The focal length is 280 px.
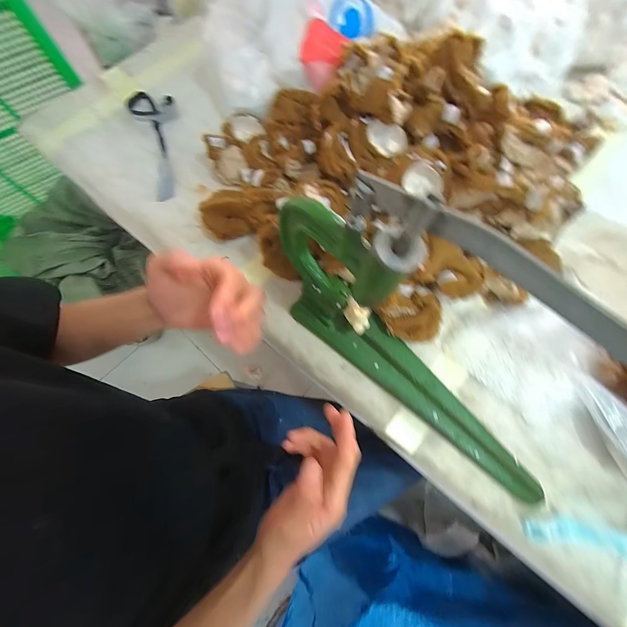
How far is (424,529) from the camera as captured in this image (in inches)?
34.88

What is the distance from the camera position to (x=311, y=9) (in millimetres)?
404

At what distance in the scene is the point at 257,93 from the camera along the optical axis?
480 millimetres

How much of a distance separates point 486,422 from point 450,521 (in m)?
0.739

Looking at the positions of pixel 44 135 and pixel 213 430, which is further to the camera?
pixel 44 135

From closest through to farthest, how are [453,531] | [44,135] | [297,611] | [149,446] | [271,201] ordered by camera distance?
[149,446], [271,201], [44,135], [297,611], [453,531]

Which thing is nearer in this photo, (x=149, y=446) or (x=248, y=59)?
(x=149, y=446)

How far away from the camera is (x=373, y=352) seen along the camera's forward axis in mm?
386

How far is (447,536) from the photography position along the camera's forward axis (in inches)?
33.52

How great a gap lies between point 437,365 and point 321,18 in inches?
21.00

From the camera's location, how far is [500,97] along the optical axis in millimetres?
364

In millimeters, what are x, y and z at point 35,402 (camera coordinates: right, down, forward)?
(-260, 84, 264)

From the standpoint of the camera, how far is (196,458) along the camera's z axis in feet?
1.280

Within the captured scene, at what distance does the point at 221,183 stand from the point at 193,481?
45.7 centimetres

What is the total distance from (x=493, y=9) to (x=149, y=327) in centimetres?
69.2

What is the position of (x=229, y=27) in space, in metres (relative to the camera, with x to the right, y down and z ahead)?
(-0.136, -0.460, 0.454)

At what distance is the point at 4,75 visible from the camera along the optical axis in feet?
2.615

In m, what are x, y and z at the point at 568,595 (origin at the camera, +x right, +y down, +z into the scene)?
(0.340, 0.375, 0.375)

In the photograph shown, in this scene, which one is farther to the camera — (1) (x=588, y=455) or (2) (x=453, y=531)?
(2) (x=453, y=531)

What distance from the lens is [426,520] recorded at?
90.6 cm

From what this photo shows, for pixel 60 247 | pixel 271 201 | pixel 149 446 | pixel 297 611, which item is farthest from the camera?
pixel 60 247

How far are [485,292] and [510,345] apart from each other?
86 millimetres

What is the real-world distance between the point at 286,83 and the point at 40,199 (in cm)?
119.2
